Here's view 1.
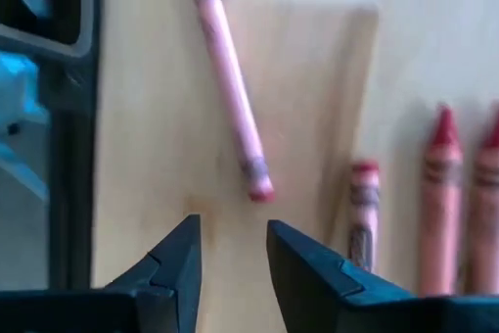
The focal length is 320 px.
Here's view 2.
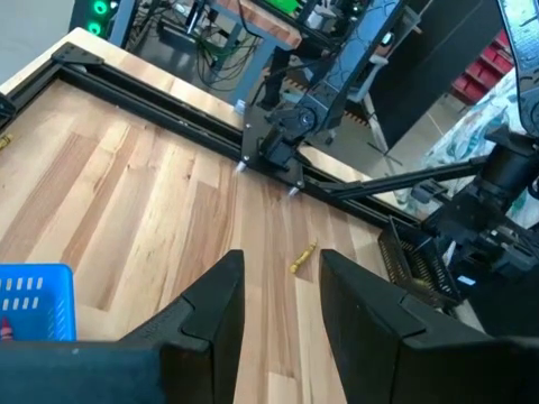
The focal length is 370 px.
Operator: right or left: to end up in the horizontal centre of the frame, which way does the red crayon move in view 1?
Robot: left
